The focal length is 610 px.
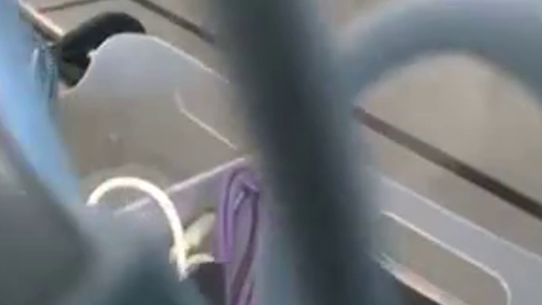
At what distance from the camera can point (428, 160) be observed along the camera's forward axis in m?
1.970

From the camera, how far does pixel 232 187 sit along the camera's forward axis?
0.220m

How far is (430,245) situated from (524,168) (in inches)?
74.05

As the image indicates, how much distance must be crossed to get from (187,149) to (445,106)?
6.887 ft

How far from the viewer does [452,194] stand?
1.808 m

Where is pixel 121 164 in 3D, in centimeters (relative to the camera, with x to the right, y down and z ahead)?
(-8.3, 0.7, 33.7)

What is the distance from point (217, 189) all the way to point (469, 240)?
0.087 metres

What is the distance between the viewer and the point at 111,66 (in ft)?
1.047

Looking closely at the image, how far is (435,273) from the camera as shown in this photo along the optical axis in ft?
0.681

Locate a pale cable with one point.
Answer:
(334,219)

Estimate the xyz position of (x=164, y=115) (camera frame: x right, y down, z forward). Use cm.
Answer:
(-5.6, -1.9, 32.1)

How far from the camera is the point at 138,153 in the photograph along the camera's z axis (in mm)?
335

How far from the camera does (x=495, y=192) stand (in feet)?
6.001

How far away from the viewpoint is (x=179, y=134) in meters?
0.318
